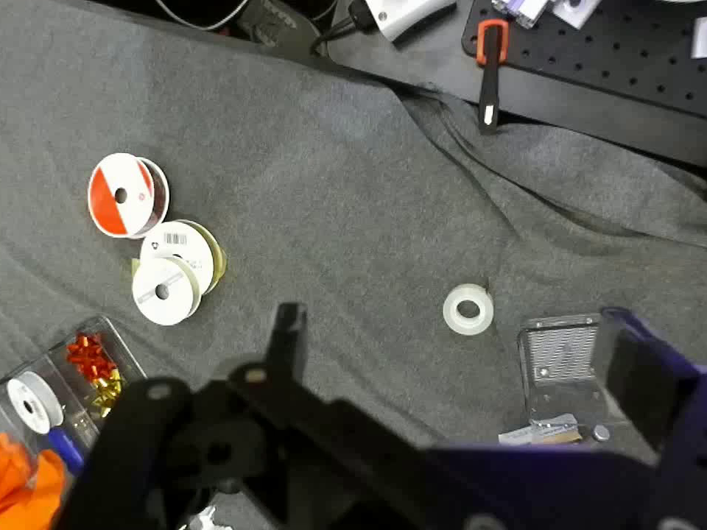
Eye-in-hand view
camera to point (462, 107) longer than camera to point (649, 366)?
Yep.
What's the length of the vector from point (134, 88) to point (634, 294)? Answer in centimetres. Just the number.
61.8
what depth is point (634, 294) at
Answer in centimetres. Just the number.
55.5
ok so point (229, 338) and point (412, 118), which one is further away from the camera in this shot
point (229, 338)
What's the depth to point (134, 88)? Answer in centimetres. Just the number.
66.4
